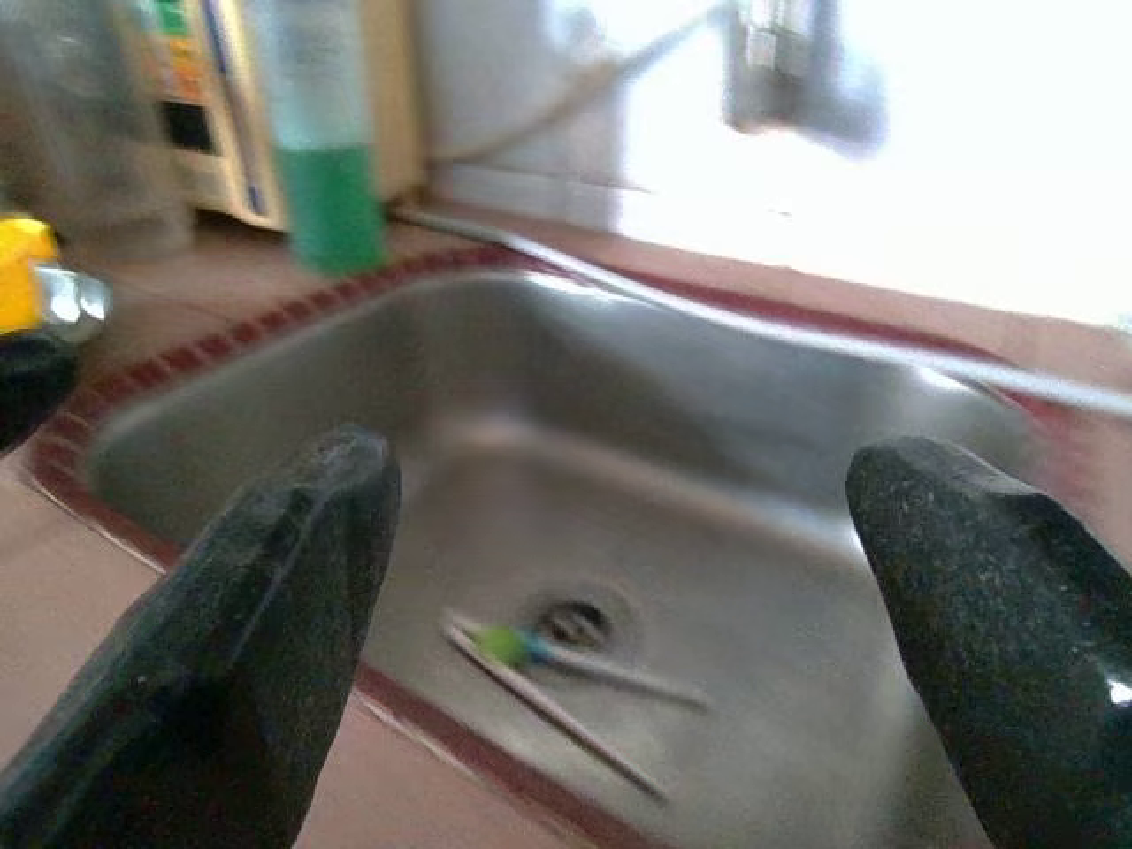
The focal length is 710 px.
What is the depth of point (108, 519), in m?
0.260
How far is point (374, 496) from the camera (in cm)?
8.9
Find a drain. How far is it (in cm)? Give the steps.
Pixel: (572, 623)
Edges: (542, 612), (612, 636)
Size in pixels = √((612 - 542)² + (636 - 612)²) = 74 px
Real size ≈ 4.6 cm
Depth = focal length · real size / size in pixels = 710 · 4.6 / 74 = 44.1 cm
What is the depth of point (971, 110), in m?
0.394
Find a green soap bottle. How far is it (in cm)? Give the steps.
Pixel: (308, 39)
Edges: (273, 140), (371, 128)
Size in pixels = √((371 - 273)² + (140 - 128)²) = 99 px
Real size ≈ 5.9 cm
Depth = focal length · real size / size in pixels = 710 · 5.9 / 99 = 42.3 cm
